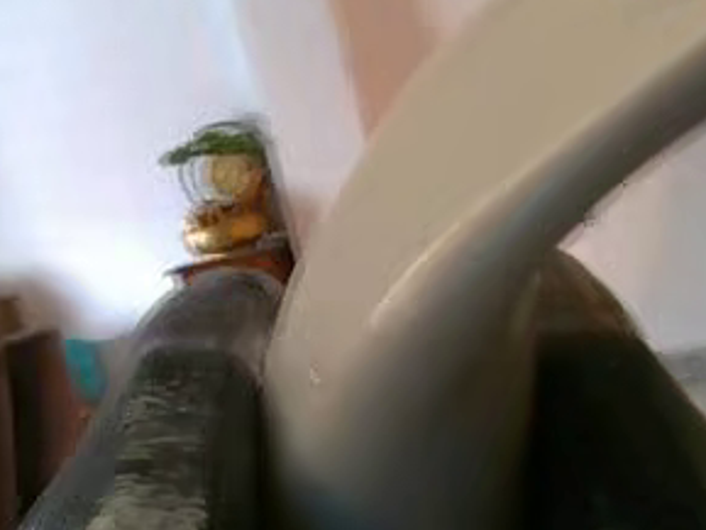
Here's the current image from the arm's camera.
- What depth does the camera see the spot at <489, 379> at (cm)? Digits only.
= 6.2
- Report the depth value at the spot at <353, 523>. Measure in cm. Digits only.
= 6.8
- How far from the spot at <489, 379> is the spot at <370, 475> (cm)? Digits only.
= 1.1
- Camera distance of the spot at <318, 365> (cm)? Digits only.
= 6.7
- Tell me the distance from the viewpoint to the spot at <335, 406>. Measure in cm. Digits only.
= 6.6
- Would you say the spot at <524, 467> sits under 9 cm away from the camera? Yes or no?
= yes
